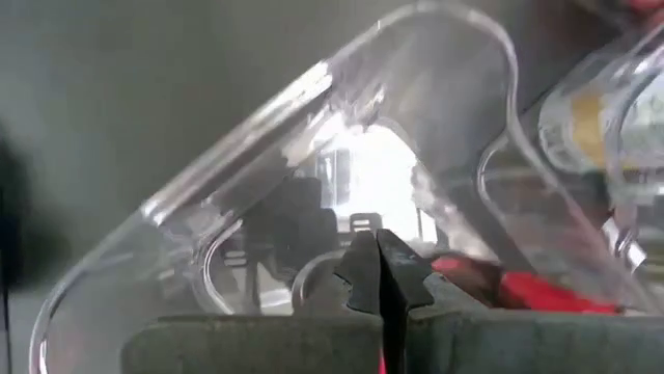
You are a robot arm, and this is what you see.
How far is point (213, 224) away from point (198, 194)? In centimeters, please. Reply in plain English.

Taking depth into account, point (213, 224) and point (198, 194) are 1.9 cm apart.

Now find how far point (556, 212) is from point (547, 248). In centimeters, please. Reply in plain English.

The actual distance between point (547, 248) and point (556, 212) is close to 2.5 cm.

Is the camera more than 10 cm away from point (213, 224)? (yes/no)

yes

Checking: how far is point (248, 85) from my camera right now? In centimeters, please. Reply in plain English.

The image puts point (248, 85) at a depth of 20.4 cm.

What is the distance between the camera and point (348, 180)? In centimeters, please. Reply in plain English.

Point (348, 180) is at a depth of 20.8 cm.

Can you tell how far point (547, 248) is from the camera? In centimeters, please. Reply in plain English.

In camera coordinates, point (547, 248) has a depth of 21.9 cm.

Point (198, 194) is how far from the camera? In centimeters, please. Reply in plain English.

As far as I can tell, point (198, 194) is 19.5 cm from the camera.

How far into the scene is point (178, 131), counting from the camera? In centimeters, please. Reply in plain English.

The range from the camera to point (178, 131) is 20.0 cm.

